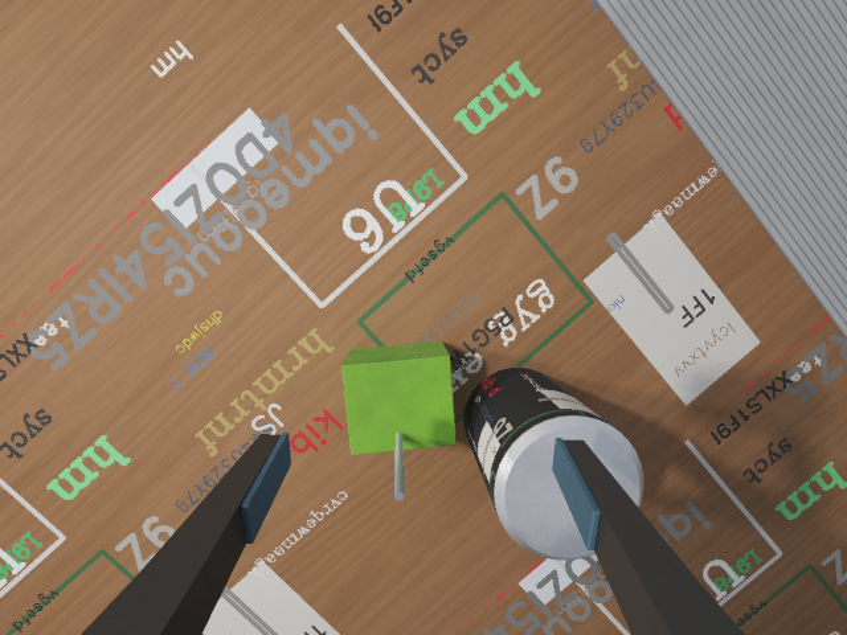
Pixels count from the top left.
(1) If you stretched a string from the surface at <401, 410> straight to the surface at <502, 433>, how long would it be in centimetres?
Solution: 6.3
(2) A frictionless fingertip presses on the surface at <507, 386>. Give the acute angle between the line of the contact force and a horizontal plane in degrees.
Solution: 0
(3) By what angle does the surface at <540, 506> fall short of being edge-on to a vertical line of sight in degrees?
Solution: 90
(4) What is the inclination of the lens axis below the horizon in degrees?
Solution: 83
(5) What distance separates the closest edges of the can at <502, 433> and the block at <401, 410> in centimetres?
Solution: 1.1
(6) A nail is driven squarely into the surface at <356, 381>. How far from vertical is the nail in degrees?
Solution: 0
